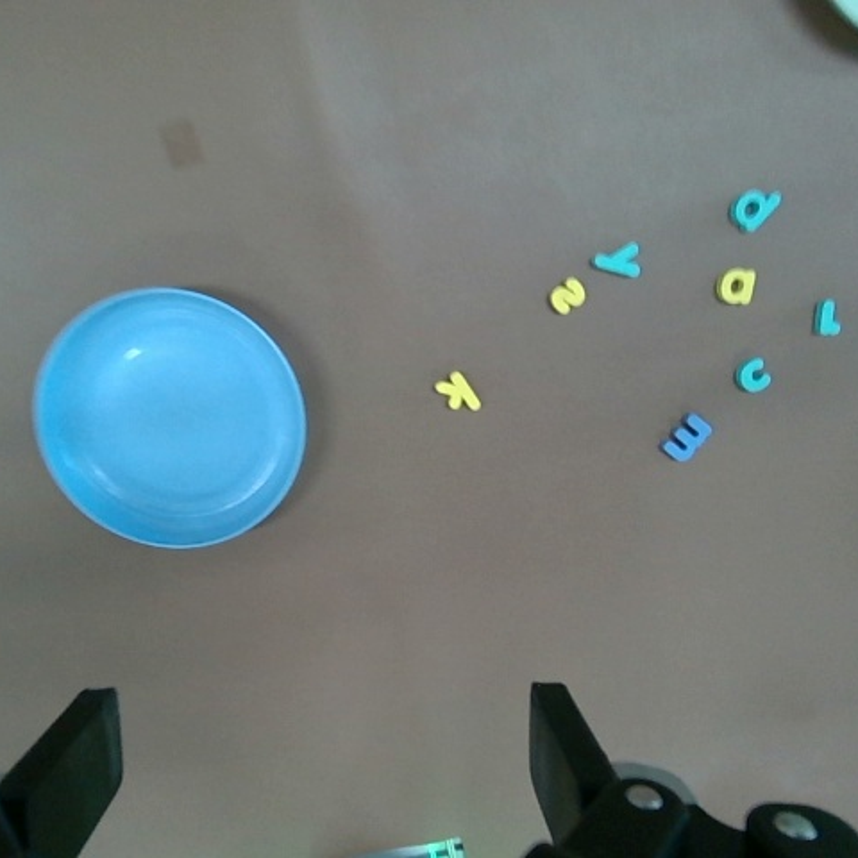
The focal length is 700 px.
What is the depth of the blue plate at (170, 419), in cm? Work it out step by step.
Real span ≈ 20.0 cm
Edge pixels: (72, 320), (267, 515)
Span in pixels = √((267 − 72)² + (515 − 320)²) = 276 px
Distance = focal length × real span / span in pixels = 700 × 20.0 / 276 = 50.7 cm
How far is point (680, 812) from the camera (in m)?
0.100
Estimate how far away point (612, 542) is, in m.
0.576
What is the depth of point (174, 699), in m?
0.602
